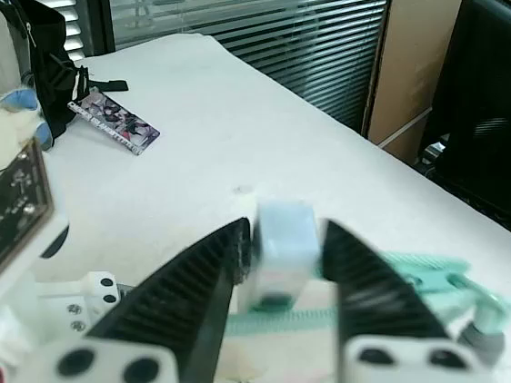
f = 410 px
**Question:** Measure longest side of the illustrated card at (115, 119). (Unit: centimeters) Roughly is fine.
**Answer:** 9 centimeters

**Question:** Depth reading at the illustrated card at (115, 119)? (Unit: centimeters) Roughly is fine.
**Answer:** 49 centimeters

